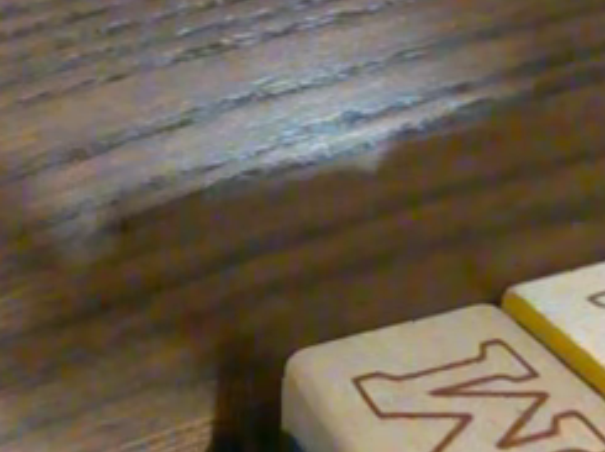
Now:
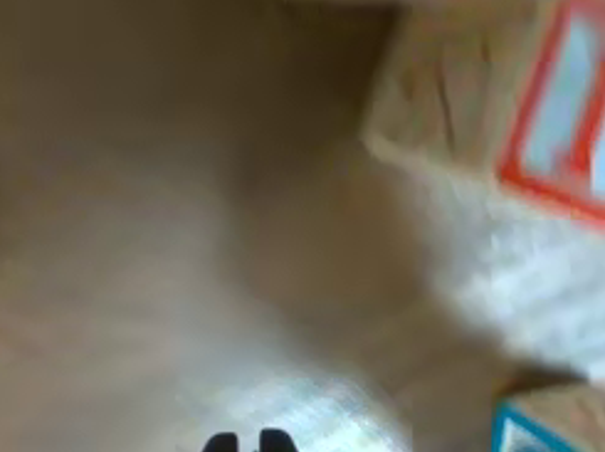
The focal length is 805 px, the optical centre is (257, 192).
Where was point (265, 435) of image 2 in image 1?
on the gripper
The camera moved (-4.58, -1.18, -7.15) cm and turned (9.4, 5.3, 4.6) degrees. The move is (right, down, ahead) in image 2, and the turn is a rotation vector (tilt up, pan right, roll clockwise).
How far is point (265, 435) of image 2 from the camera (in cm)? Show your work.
In image 1: it moves with the camera, so can't triangulate
Estimated depth ≈ 9.1 cm
